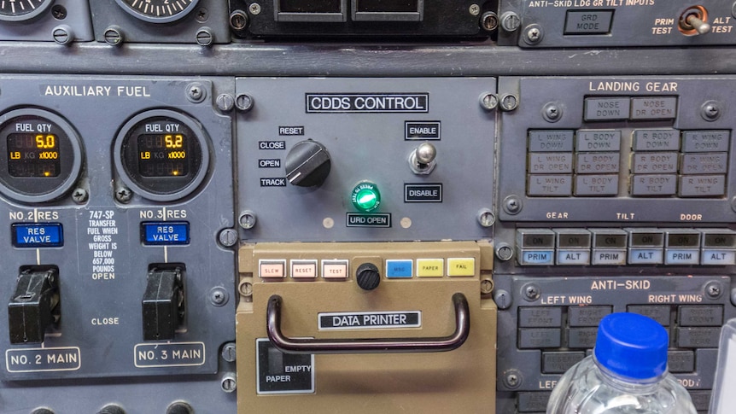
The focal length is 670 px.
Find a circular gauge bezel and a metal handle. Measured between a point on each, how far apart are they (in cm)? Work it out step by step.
Circular gauge bezel: at (156, 182), depth: about 36.7 cm
Metal handle: at (368, 342), depth: about 34.6 cm
Offset in the image plane: about 14.4 cm
Depth offset = 36.7 - 34.6 = 2.1 cm
Total distance = sqrt(offset in the image plane^2 + depth offset^2) = sqrt(14.4^2 + 2.1^2) = 14.6 cm
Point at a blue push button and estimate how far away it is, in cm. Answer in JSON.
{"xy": [37, 235], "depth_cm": 36.3}
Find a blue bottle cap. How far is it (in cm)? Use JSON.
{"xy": [632, 346], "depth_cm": 29.6}
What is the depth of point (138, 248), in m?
0.368
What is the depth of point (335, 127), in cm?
36.6
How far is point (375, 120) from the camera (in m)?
0.367
